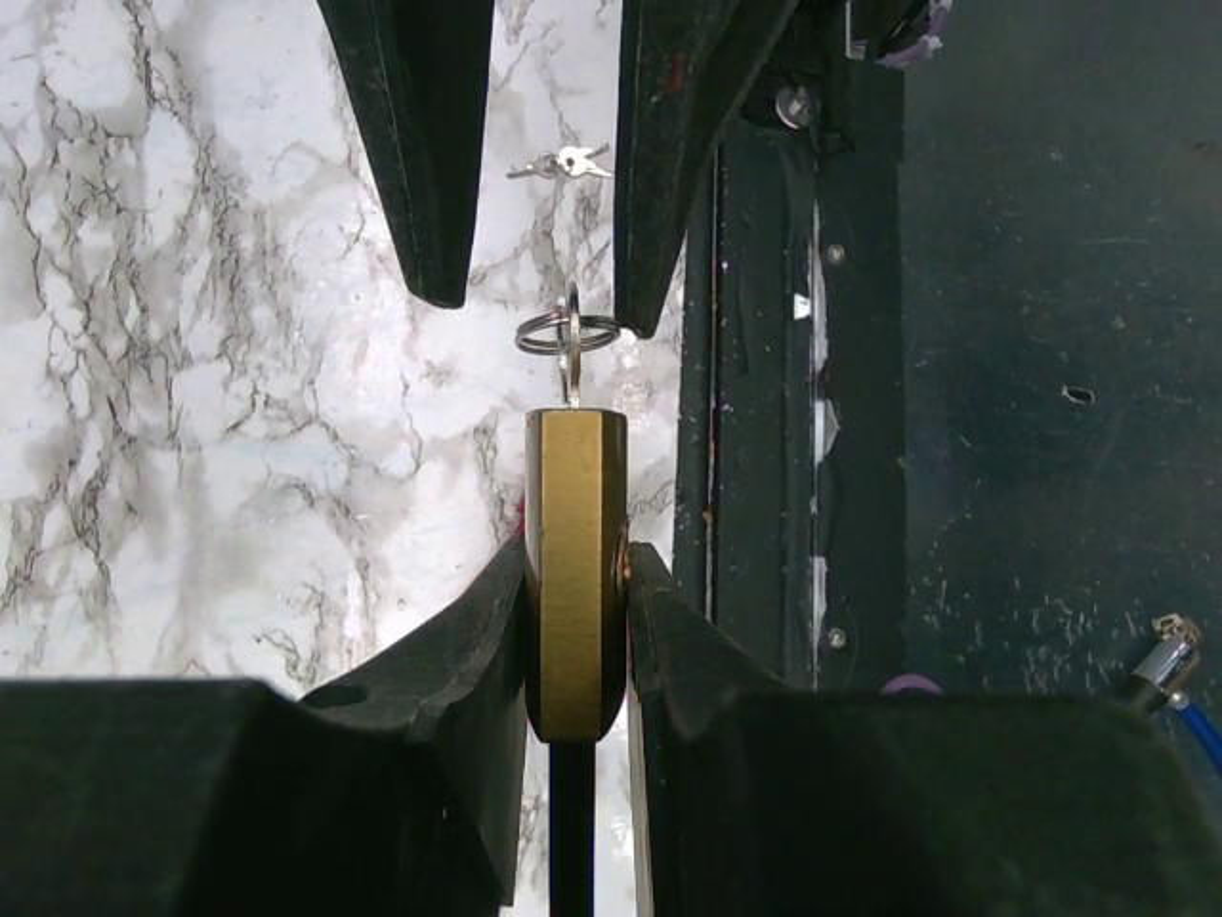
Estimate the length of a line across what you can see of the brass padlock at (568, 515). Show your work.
Physical span ≈ 1.4 cm
Edge pixels: (526, 517), (626, 514)
Span in the image = √((626 - 526)² + (517 - 514)²) = 100 px
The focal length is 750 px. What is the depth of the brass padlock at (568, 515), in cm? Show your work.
Depth = focal length × physical span / span in the image = 750 × 1.4 / 100 = 10.5 cm
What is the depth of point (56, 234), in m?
0.382
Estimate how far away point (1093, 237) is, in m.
0.523
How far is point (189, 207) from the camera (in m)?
0.398
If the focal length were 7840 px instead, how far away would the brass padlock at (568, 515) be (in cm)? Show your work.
Depth = focal length × physical span / span in the image = 7840 × 1.4 / 100 = 109.8 cm
